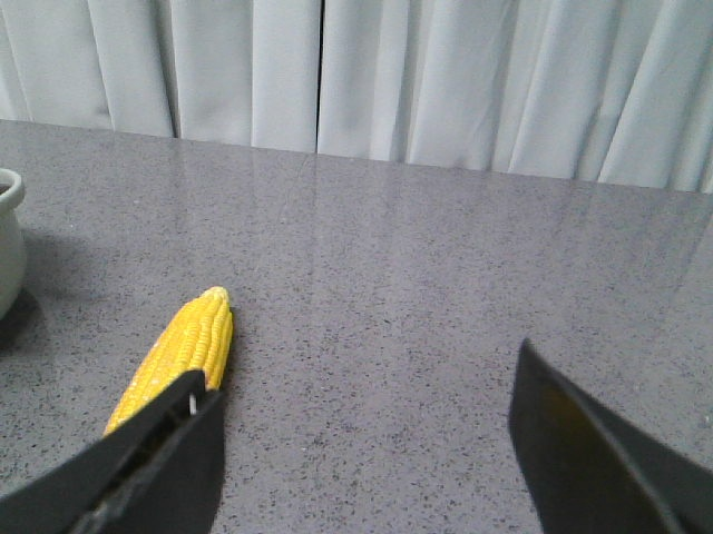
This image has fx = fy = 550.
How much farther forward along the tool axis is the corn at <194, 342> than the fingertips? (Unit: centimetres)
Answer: 21
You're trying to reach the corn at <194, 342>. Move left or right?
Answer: left
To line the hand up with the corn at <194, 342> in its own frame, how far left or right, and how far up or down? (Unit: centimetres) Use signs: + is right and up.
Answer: [-11, -10]
